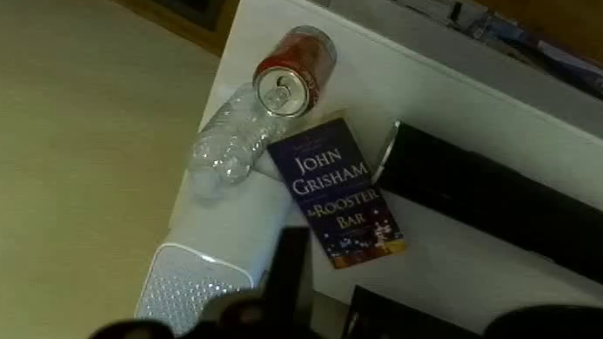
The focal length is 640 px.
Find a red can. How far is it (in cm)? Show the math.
Location: (295, 71)
Edge pixels: (273, 51), (320, 92)
Size in pixels = √((320 - 273)² + (92 - 51)²) = 62 px
Physical size ≈ 6.1 cm
Distance from the camera = focal length × physical size / size in pixels = 640 × 6.1 / 62 = 63.0 cm
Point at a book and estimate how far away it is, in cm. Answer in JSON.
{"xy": [318, 158], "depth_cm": 75.6}
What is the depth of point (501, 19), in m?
1.116
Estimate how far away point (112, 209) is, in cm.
128.6
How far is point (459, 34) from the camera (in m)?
0.996
